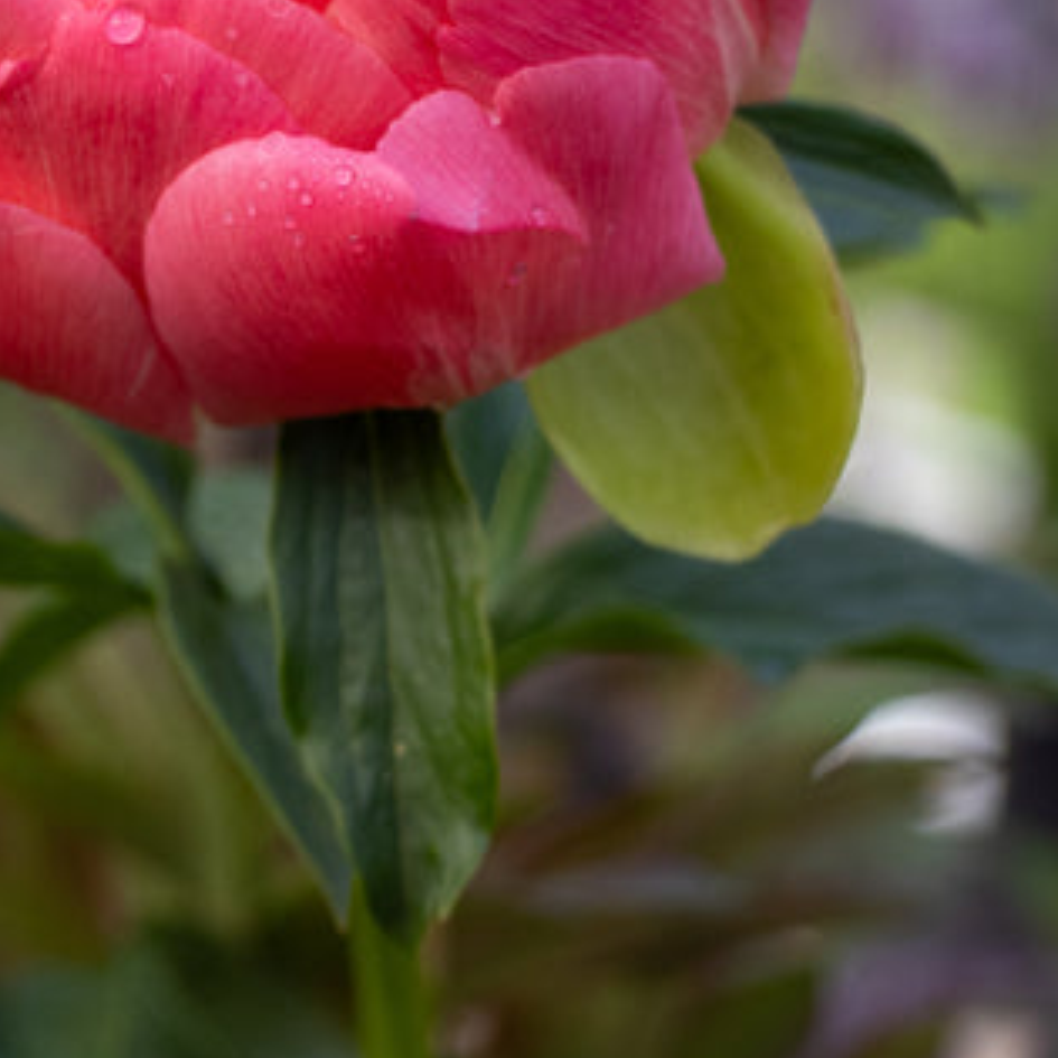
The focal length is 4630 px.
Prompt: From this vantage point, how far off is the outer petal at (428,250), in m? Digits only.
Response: 0.362

